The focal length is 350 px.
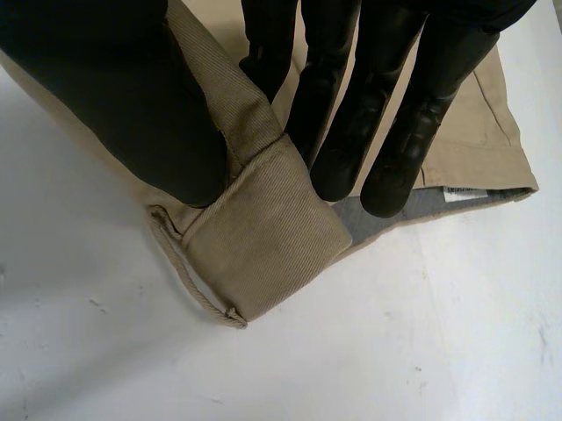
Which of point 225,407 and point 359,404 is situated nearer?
point 225,407

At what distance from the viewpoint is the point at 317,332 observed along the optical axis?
0.585 feet

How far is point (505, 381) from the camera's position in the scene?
276 millimetres

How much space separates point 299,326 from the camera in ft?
0.567

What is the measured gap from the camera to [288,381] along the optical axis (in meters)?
0.164

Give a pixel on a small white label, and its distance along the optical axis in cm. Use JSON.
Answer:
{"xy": [461, 192], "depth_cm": 28.4}

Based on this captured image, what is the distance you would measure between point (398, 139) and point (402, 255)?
0.137m

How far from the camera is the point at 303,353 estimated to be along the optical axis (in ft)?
0.561

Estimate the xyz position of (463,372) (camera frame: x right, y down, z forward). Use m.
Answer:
(0.133, 0.118, 0.246)

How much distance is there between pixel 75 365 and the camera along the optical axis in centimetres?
11.7

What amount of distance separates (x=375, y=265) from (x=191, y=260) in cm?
12.0

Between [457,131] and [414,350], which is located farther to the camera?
[457,131]

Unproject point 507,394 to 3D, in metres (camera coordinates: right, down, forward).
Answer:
(0.184, 0.150, 0.275)

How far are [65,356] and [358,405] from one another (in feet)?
0.480

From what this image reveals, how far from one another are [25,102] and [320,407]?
0.184m

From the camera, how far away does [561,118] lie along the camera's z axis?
1.589ft

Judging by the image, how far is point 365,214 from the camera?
0.213m

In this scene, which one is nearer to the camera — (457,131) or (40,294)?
(40,294)
